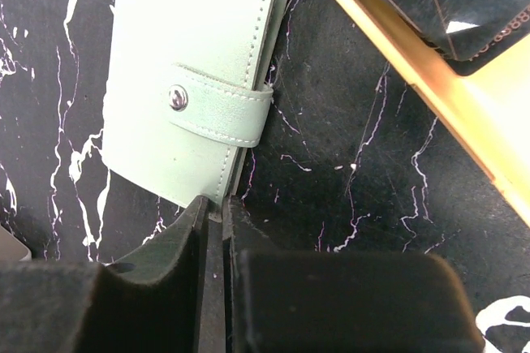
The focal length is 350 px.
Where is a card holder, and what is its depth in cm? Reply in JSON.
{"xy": [198, 11], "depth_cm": 12.2}
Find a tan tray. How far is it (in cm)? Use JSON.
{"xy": [506, 107], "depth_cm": 9.7}
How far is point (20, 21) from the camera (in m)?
0.21
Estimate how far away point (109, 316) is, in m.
0.04
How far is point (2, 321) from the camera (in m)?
0.03
